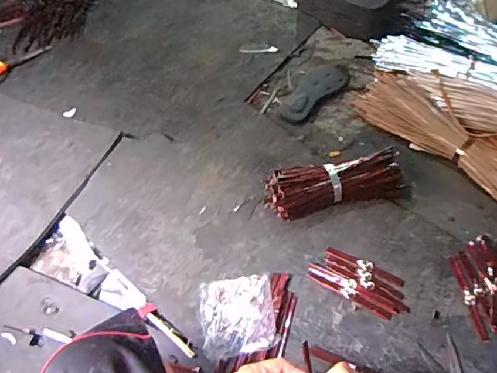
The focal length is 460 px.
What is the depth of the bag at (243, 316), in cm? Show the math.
Edges: (231, 278), (242, 353)
Physical size ≈ 12.2 cm
Size in the image = √((242 − 231)² + (353 − 278)²) = 76 px
Distance from the camera = focal length × physical size / size in the image = 460 × 12.2 / 76 = 73.8 cm
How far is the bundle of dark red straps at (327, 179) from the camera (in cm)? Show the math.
Edges: (263, 199), (401, 171)
Physical size ≈ 26.5 cm
Size in the image = √((401 − 263)² + (199 − 171)²) = 141 px
Distance from the camera = focal length × physical size / size in the image = 460 × 26.5 / 141 = 86.5 cm
